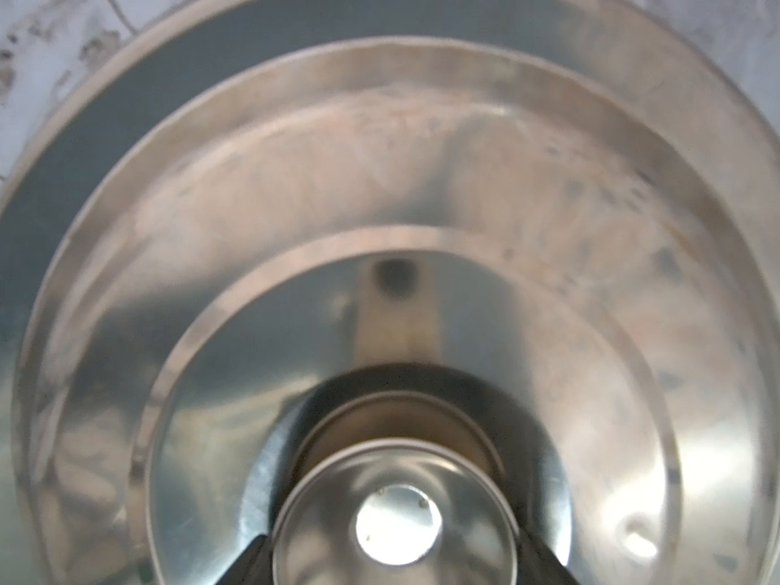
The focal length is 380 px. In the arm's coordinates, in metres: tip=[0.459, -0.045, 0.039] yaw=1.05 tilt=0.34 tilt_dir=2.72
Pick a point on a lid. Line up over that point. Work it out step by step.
Lid: pixel (393, 175)
Spot straight below the gripper: (401, 546)
Offset right in the image ≈ -0.003 m
Offset up in the image ≈ 0.089 m
Image right, in the arm's axes = (cos(yaw), sin(yaw)) = (cos(1.05), sin(1.05)) = (0.498, 0.867)
Image up, in the arm's axes = (-sin(yaw), cos(yaw)) = (-0.867, 0.498)
Move = offset right × image right + offset up × image up = -0.003 × (0.498, 0.867) + 0.089 × (-0.867, 0.498) = (-0.079, 0.042) m
Goal = tip + move = (0.459, -0.045) + (-0.079, 0.042) = (0.380, -0.003) m
Length of the move = √((-0.079)² + 0.042²) = 0.089 m
Already lined up (within 0.02 m)? 0.089 ≥ 0.02, so no
